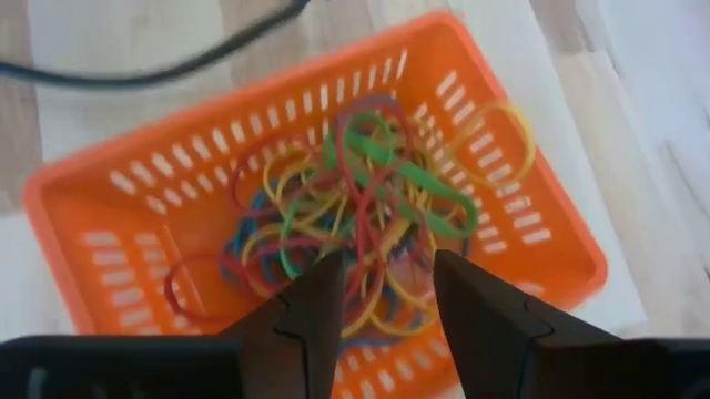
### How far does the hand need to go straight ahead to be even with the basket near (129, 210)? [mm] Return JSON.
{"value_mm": 30}

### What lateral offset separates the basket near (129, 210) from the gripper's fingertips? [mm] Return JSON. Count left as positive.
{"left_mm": 97}

